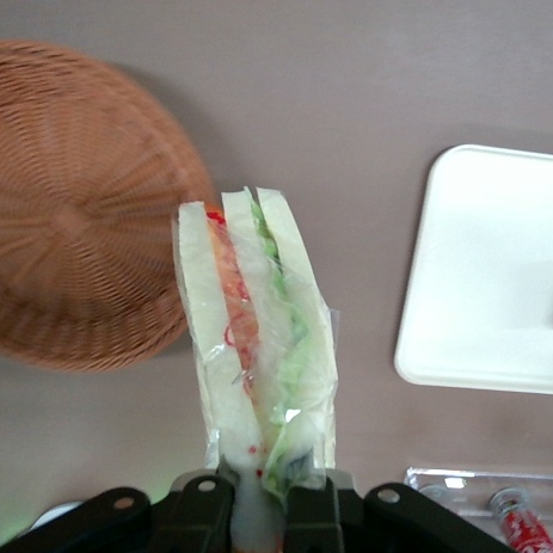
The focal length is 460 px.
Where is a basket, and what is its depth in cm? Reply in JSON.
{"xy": [57, 203], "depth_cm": 43.8}
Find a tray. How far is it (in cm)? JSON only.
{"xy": [493, 275], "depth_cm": 49.5}
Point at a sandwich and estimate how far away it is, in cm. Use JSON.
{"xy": [258, 358], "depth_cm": 15.2}
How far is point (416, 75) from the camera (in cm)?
42.1
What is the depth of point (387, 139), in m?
0.44
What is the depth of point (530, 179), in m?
0.46
